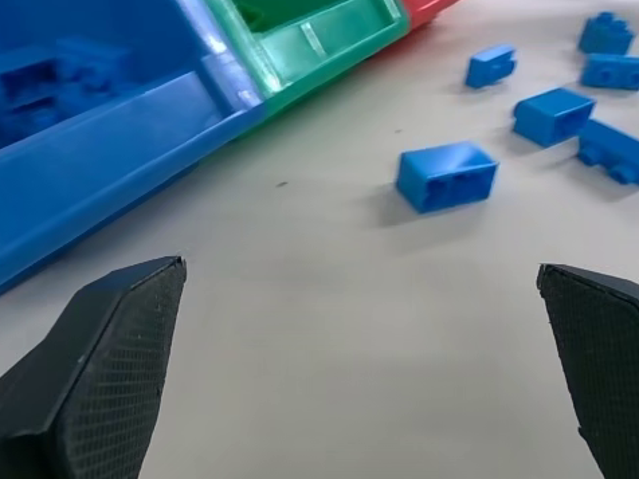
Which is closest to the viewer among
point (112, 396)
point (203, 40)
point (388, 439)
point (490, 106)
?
point (112, 396)

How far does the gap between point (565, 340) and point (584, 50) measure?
0.309 m

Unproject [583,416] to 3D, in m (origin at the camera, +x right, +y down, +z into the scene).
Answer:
(0.043, 0.029, 0.085)

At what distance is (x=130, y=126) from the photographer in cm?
15.9

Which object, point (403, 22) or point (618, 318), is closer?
point (618, 318)

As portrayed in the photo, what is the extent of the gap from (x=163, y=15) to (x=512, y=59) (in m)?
0.202

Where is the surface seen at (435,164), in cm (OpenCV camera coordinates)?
(4.3, -2.8, 19.8)

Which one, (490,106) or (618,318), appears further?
(490,106)

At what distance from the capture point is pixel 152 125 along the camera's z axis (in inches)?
6.45

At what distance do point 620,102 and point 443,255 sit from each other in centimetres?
17.8

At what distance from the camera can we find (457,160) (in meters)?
0.201

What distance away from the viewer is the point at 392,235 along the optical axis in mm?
186

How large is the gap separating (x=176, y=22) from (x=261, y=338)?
0.379 ft

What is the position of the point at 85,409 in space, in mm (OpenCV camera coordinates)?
(-28, 20, 62)

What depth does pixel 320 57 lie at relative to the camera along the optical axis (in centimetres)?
22.9

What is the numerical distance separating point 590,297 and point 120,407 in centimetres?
7.3

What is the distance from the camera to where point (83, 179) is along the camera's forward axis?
14.5cm

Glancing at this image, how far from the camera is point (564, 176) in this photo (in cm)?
22.4

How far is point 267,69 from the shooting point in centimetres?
20.2

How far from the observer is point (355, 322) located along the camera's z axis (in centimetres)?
15.0

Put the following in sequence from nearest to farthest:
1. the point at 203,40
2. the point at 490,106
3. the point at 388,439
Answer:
the point at 388,439
the point at 203,40
the point at 490,106

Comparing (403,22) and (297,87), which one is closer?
(297,87)

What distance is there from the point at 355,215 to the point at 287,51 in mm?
75
